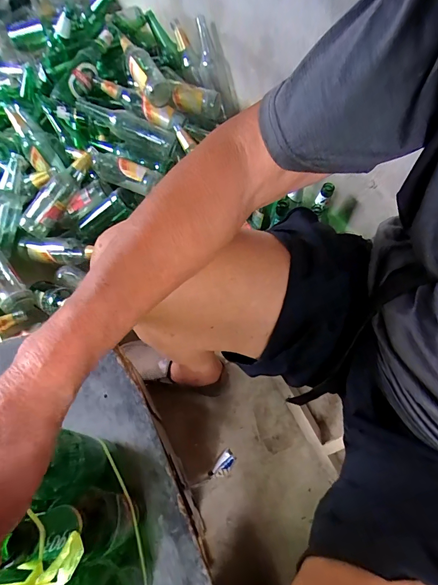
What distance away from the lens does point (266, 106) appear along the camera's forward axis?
0.916 ft

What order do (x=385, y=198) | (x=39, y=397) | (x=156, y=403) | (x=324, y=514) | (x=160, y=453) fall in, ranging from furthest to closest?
(x=156, y=403), (x=385, y=198), (x=160, y=453), (x=324, y=514), (x=39, y=397)

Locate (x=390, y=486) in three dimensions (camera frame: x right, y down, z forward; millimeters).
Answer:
(181, 204, 351)

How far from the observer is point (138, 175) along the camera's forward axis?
2.785 feet

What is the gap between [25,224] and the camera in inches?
33.49

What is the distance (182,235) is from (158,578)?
0.453 metres

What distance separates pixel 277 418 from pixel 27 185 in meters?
0.855

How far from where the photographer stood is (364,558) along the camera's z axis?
28.9 centimetres

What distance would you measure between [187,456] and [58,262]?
59.6 centimetres

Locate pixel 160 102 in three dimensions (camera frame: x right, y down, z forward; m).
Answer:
(-0.153, -0.494, 0.869)

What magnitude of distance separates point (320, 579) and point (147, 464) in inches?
11.15

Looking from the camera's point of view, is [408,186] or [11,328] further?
[11,328]

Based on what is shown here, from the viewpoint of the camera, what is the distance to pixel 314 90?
0.250 metres

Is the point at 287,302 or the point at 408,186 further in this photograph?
the point at 287,302

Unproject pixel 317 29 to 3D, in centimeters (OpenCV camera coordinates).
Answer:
(22.3, -59.5, 75.7)

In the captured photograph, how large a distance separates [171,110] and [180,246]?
79.1 cm

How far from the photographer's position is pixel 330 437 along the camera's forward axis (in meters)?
0.750

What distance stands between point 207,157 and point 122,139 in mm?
756

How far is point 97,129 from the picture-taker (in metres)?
0.956

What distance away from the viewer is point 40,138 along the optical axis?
0.920 m

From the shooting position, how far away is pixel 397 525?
310 mm

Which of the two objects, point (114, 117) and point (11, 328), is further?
point (114, 117)

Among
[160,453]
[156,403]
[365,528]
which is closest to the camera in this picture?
[365,528]
